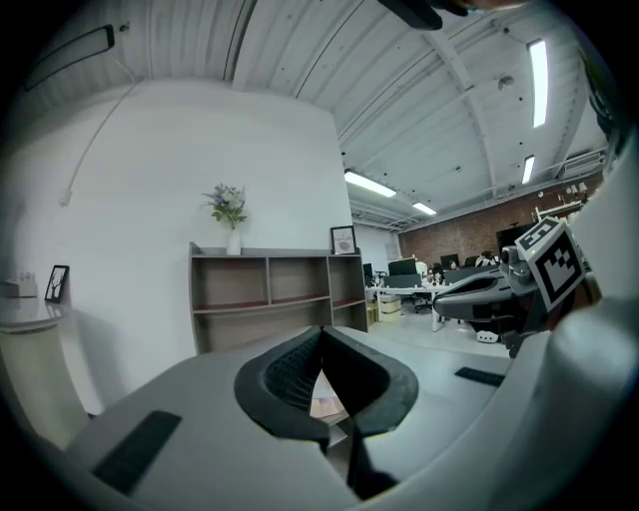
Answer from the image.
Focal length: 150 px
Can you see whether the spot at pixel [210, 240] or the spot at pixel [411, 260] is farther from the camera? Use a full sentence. Between the spot at pixel [210, 240] and the spot at pixel [411, 260], the one lying at greater depth is the spot at pixel [411, 260].
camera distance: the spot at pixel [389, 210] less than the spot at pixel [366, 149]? No
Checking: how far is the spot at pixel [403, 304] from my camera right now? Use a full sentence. From where the picture was taken, the spot at pixel [403, 304] is about 4.54 metres away.
